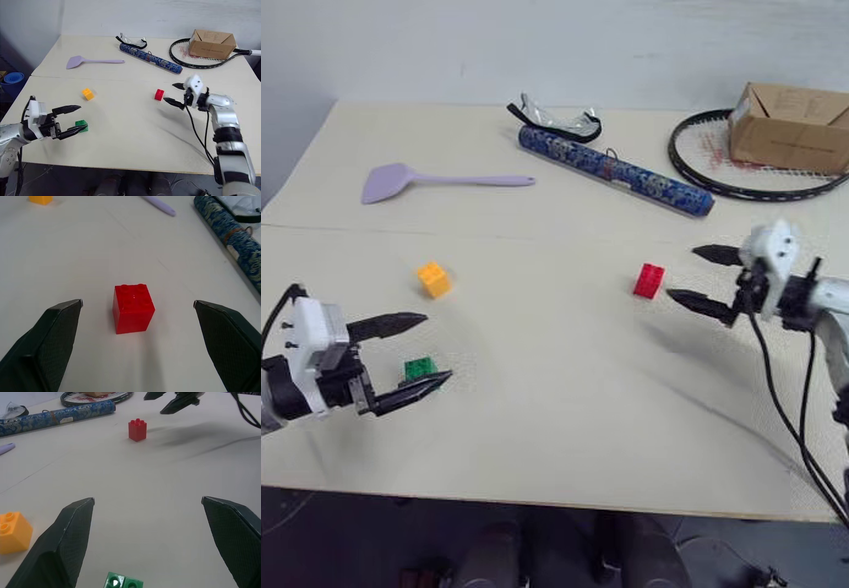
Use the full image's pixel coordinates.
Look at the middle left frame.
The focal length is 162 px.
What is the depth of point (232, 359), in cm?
6.6
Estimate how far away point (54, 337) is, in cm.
6.4
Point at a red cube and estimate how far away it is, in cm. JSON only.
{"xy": [134, 308], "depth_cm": 13.8}
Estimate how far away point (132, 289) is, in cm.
15.2
